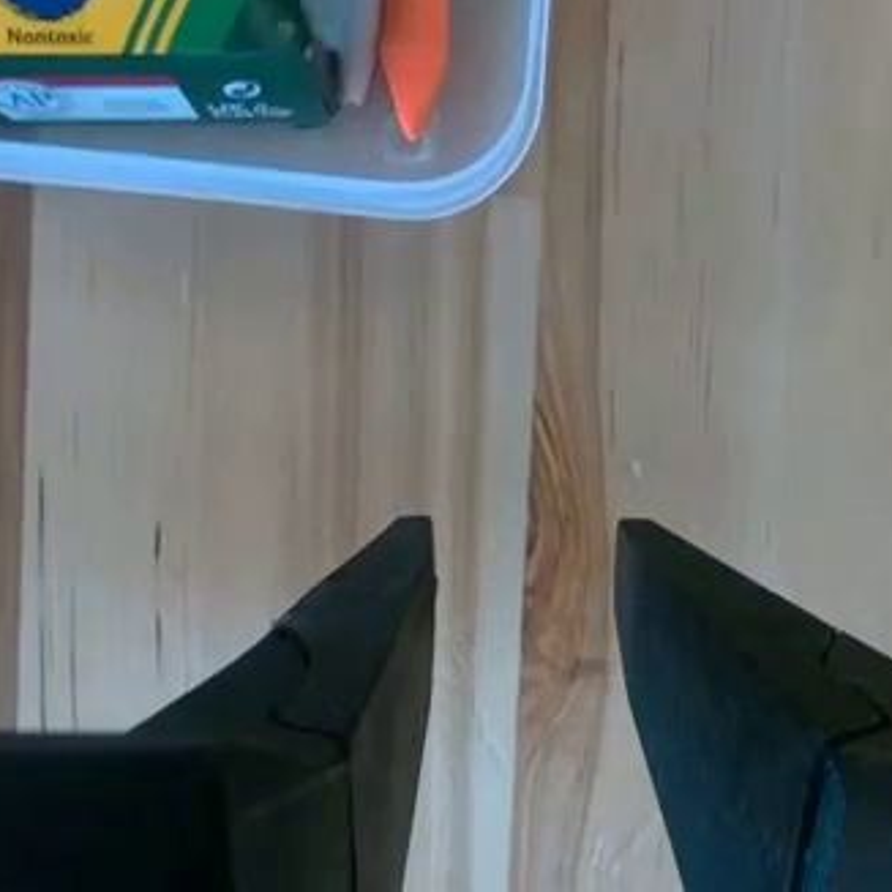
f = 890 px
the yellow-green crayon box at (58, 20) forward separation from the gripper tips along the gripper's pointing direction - 3.1 cm
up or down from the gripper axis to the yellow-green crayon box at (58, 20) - up
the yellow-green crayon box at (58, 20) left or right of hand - left
